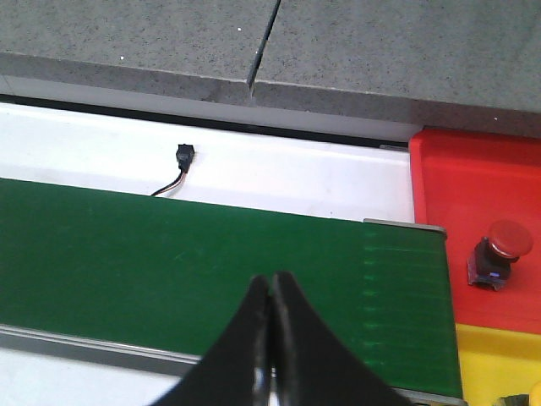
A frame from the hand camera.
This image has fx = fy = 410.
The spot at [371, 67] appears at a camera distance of 502 mm.
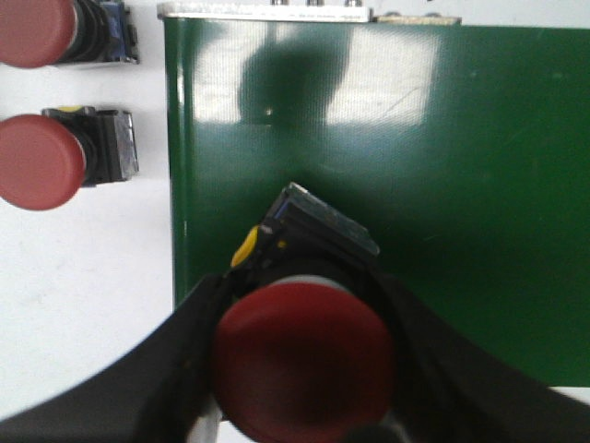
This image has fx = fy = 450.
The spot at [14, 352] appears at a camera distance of 276 mm.
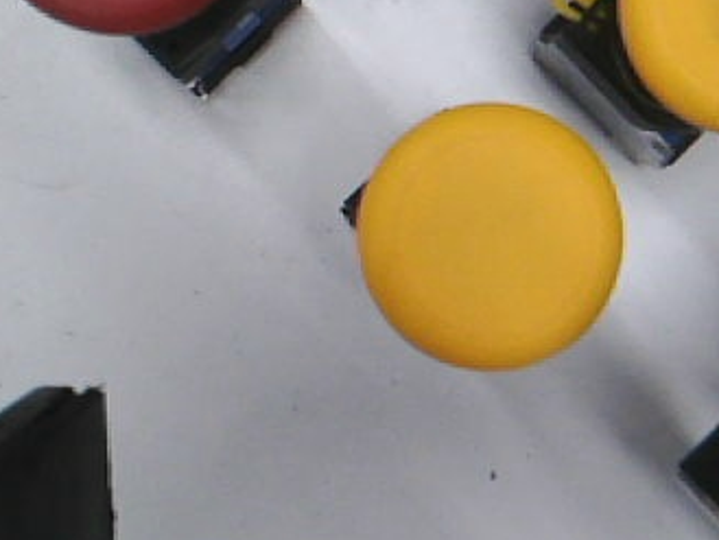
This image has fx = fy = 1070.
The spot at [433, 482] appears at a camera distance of 232 mm.
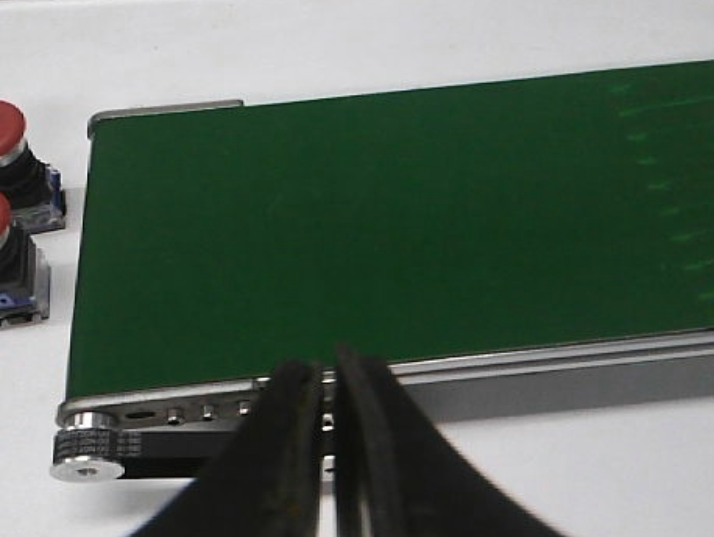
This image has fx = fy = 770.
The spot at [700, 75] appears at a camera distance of 396 mm.
